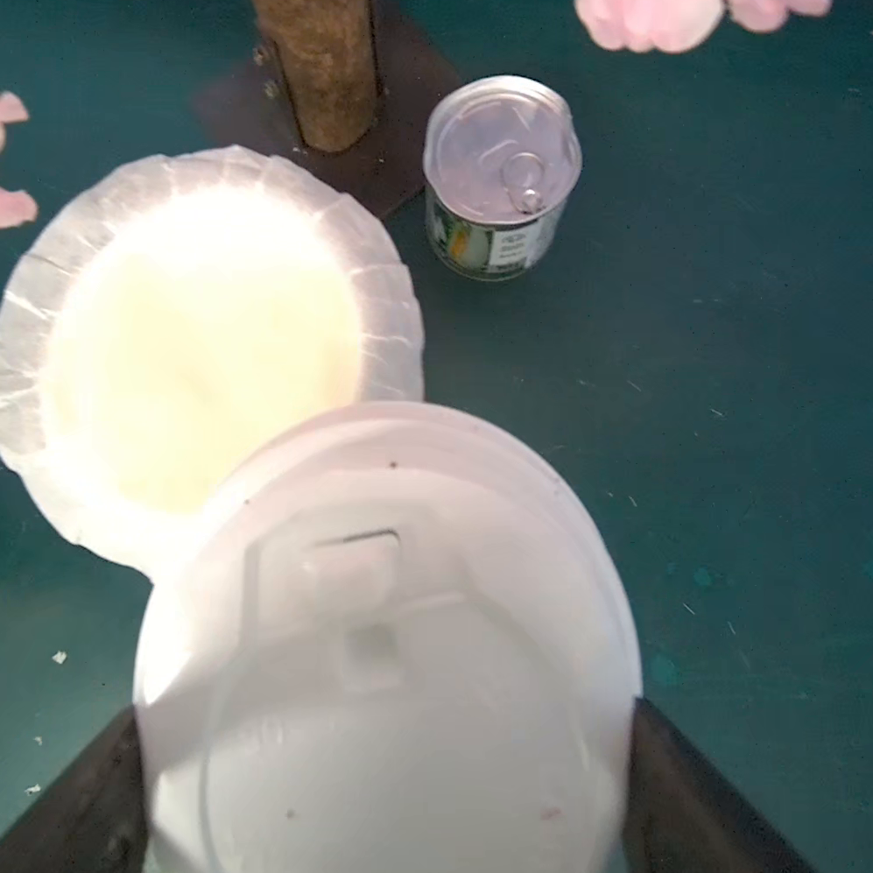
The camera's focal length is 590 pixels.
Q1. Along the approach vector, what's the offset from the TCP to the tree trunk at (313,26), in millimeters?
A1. 256 millimeters.

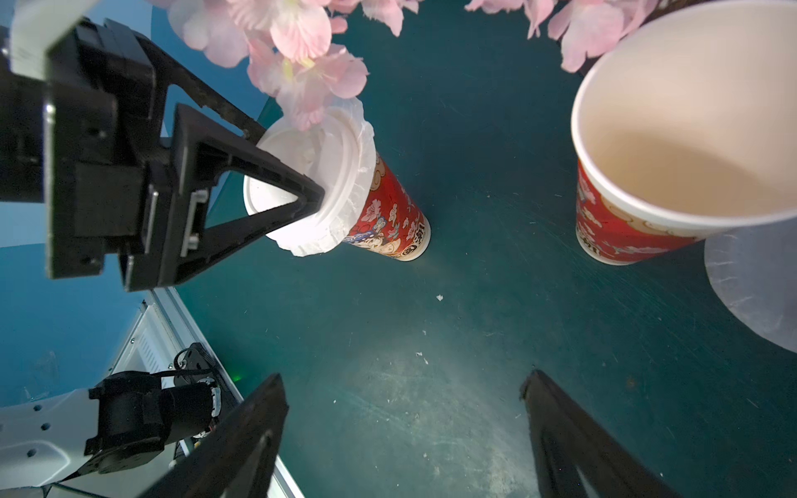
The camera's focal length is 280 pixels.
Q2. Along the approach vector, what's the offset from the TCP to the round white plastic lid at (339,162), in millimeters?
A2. 106 millimeters.

